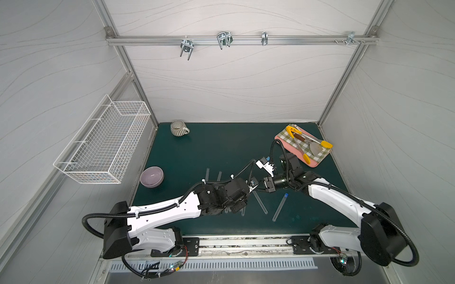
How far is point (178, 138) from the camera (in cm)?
114.5
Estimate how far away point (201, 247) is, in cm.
75.3
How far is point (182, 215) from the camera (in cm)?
46.3
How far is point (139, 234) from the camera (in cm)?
42.1
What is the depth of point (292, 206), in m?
0.859
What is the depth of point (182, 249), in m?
0.735
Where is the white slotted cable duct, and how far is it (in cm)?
(307, 263), 71.7 cm
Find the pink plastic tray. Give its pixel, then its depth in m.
(308, 133), 1.172 m
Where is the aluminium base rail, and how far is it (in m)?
(210, 245), 0.761 m
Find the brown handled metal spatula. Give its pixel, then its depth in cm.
(316, 148), 108.9 cm
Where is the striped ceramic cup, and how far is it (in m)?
(178, 127), 1.196 m
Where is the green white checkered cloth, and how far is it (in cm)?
(311, 148), 107.6 cm
